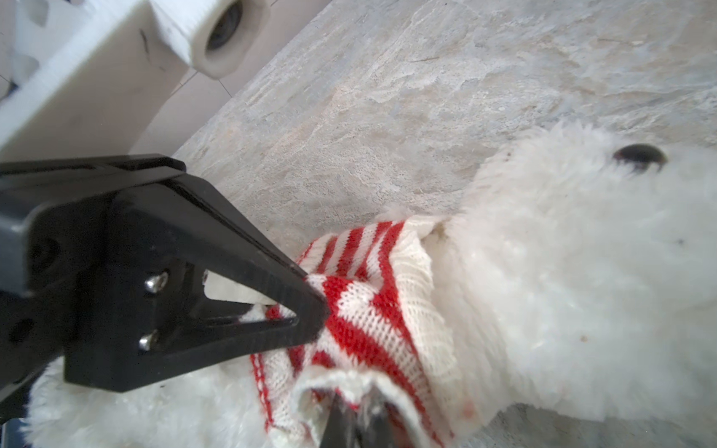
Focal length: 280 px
Can you tell how far the sweater at pixel (377,311) is from the camera? 94 mm
Tell which is farther away: the surface at (240,384) or the surface at (342,164). The surface at (342,164)
How far off is the surface at (41,246) from whoever took this picture? 60 mm
Estimate how far from the lens the surface at (617,388) is. 91 mm
Which lies at the greater depth: the surface at (425,66) or the surface at (316,93)? The surface at (316,93)
So how far away from us is the surface at (506,286) in this picture? 101 mm
The surface at (425,66) to the surface at (342,164), how far? 163 mm
